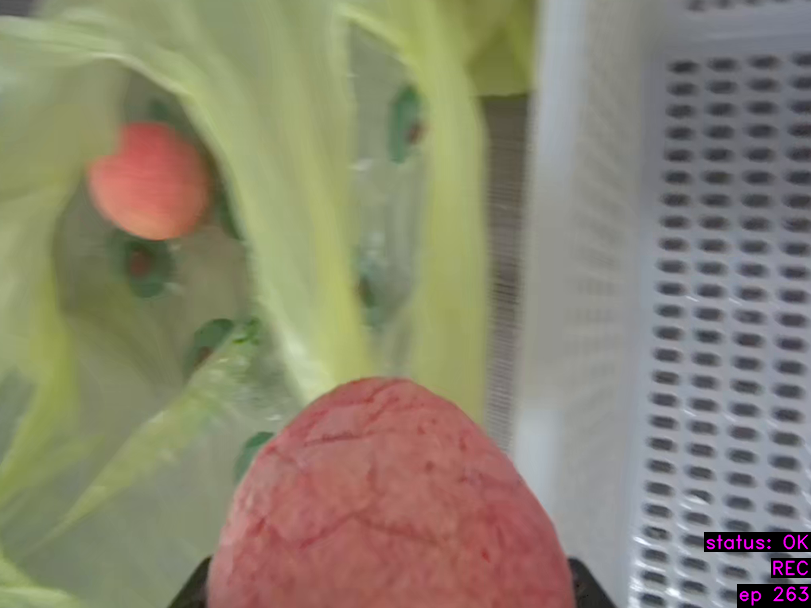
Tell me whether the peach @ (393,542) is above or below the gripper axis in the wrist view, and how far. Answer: 1.2 inches up
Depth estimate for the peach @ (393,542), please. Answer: 2.7 inches
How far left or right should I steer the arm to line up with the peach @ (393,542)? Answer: 0.1 inches to the left
